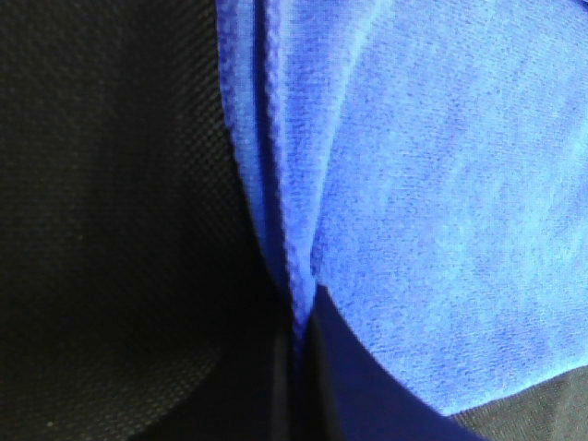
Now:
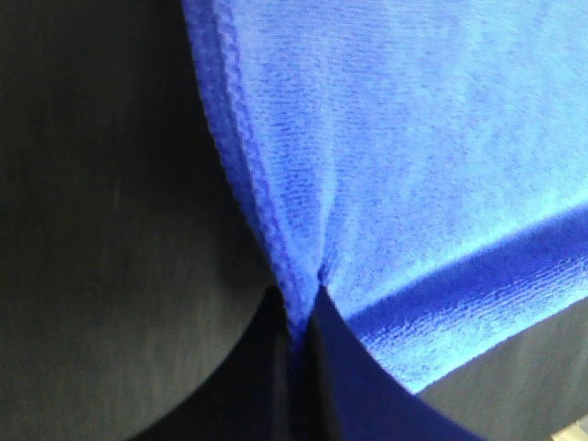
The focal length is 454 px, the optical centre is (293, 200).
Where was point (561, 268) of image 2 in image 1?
out of view
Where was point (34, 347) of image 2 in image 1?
out of view
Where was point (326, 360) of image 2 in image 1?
on the gripper
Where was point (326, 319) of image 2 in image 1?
on the gripper
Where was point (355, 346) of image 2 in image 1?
on the gripper
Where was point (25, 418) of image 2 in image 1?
out of view
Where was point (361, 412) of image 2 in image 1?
on the gripper
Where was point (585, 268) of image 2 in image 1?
out of view
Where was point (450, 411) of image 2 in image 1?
out of view
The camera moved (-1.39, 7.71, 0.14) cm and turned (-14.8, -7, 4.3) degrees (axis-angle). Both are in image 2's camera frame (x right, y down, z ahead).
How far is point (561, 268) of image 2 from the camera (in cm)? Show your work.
Match in image 1: out of view, so can't triangulate
Estimated depth ≈ 18.5 cm
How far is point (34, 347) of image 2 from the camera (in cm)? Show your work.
Match in image 1: out of view, so can't triangulate
Estimated depth ≈ 11.8 cm
